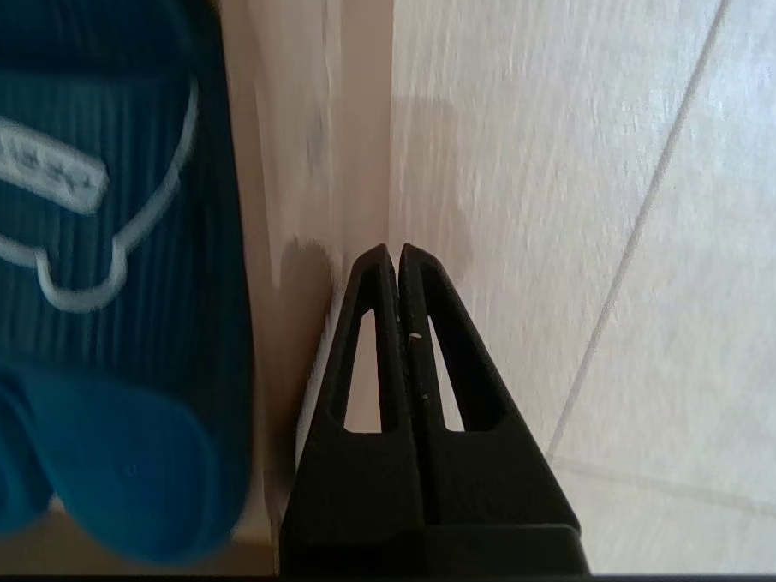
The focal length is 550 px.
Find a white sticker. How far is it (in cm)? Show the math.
Position in the image: (29, 160)
Edge pixels: (32, 191), (55, 139)
Size in the image = sqrt((55 - 32)**2 + (191 - 139)**2) = 57 px
True size ~ 1.7 cm
Distance = focal length * true size / size in the image = 550 * 1.7 / 57 = 16.4 cm
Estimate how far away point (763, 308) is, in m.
0.186
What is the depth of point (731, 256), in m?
0.180
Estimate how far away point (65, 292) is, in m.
0.165
